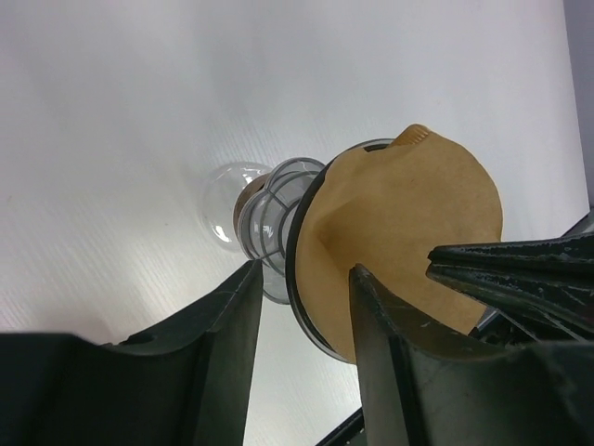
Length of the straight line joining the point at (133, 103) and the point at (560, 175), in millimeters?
635 mm

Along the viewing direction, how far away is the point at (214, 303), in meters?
That's 0.10 m.

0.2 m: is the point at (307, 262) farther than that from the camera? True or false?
false

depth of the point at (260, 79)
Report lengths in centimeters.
The camera is 34 cm from the point at (260, 79).

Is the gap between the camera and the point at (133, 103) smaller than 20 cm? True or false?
false

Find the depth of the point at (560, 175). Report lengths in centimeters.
The camera is 59 cm from the point at (560, 175).

